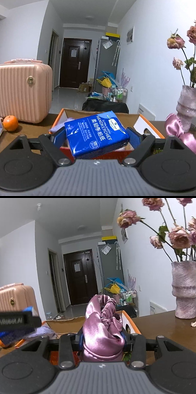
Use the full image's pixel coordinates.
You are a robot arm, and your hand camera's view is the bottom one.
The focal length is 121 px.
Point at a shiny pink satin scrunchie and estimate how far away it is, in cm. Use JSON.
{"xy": [104, 329], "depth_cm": 10.7}
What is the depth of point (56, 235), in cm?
369.4
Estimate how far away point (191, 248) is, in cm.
33.9
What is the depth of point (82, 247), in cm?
448.9
